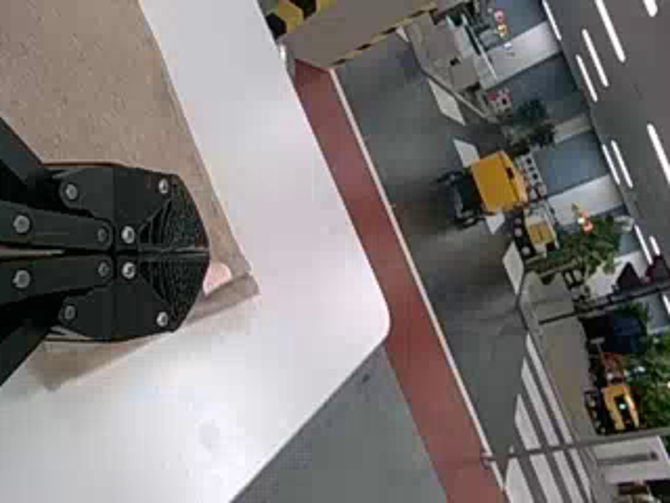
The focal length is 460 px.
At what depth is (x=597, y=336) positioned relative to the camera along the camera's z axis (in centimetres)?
1180.9

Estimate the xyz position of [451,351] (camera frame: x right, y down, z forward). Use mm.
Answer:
(869, 742, 3349)

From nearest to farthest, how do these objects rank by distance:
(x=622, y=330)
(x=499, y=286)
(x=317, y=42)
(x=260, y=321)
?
1. (x=260, y=321)
2. (x=317, y=42)
3. (x=499, y=286)
4. (x=622, y=330)

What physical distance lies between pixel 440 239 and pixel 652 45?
4.26 metres

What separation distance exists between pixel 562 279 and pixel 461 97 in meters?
4.25

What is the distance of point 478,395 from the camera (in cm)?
347.9

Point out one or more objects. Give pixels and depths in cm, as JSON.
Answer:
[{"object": "towel", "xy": [76, 80], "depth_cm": 28.4}]

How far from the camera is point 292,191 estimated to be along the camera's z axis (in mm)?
488

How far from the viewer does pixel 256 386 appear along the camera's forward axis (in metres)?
0.34

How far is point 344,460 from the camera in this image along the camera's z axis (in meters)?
1.81

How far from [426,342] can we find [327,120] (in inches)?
62.96

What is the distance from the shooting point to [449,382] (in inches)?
122.32

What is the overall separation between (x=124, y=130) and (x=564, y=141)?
584.92 inches

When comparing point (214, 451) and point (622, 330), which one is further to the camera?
point (622, 330)

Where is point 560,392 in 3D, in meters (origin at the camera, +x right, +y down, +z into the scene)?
(3.200, 2.011, 6.265)

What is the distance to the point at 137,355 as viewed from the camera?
272mm

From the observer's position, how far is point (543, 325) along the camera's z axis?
699.5 cm
